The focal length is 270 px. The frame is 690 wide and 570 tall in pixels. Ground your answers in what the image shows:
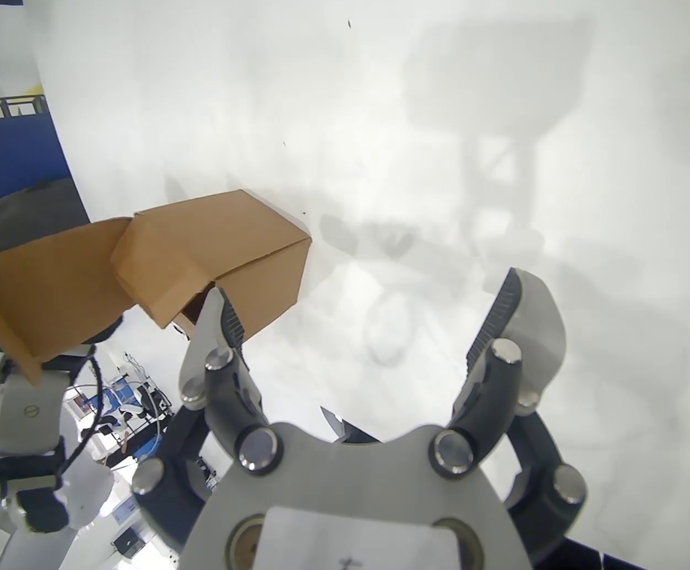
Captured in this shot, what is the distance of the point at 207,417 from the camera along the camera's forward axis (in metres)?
0.07

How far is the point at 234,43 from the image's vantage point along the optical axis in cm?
15.6

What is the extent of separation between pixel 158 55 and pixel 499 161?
11.01 inches

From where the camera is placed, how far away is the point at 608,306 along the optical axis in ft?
0.38

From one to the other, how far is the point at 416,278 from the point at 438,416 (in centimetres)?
12.3

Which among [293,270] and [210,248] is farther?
[293,270]

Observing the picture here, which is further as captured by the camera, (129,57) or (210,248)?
(129,57)

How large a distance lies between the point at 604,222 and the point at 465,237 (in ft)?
0.18

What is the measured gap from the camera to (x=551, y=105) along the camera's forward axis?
0.09m

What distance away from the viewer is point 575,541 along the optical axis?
19.5cm

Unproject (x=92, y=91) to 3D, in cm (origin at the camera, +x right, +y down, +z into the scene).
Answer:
(-31.2, -23.6, 28.7)

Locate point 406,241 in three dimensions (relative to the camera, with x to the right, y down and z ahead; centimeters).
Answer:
(3.9, -2.7, 15.5)

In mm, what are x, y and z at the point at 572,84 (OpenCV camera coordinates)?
(87, -76, 87)

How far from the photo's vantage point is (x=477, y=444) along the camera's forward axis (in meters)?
0.06

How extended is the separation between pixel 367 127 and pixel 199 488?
164mm

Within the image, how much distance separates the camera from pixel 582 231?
0.353 ft

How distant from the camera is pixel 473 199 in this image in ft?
0.41

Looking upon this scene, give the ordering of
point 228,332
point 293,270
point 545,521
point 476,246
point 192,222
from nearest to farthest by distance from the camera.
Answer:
point 545,521 < point 228,332 < point 476,246 < point 192,222 < point 293,270

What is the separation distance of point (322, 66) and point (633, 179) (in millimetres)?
154

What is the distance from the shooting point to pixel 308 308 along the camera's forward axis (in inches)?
9.35

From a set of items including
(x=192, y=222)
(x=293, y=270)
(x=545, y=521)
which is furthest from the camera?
(x=293, y=270)

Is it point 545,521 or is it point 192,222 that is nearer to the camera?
point 545,521

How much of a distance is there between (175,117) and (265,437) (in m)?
0.28
